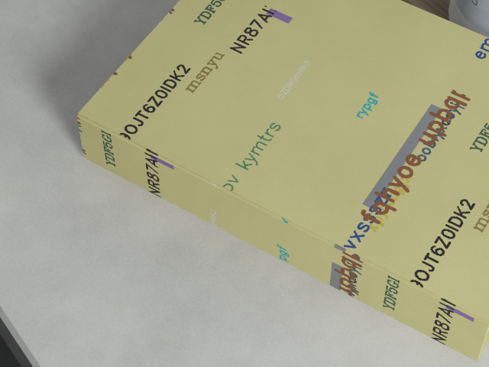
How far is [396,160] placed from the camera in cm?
46.9

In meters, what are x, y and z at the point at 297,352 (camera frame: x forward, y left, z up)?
(0.453, -0.019, -0.061)

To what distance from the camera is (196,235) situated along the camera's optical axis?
48.3cm

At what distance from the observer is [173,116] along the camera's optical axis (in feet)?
1.581

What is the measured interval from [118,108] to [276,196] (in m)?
0.074

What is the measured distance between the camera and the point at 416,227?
45.1cm

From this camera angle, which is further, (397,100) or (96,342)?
(397,100)

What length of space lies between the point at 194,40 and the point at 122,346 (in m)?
0.130

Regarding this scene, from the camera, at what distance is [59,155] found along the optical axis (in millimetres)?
506

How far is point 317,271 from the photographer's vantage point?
466 mm

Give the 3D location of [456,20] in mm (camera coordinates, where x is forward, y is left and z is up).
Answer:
(538, -91, 70)

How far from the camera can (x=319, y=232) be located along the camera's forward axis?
0.450 m

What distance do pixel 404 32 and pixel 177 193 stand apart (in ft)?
0.375

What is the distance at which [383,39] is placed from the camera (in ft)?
1.656

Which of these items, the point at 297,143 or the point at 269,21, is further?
the point at 269,21

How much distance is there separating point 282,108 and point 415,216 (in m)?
0.069

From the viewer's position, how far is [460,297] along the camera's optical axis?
43.4cm

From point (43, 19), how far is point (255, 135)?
130mm

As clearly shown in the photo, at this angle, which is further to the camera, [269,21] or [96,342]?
[269,21]

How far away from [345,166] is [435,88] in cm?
5.3

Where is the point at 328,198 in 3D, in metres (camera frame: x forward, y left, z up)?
(0.459, -0.031, -0.005)
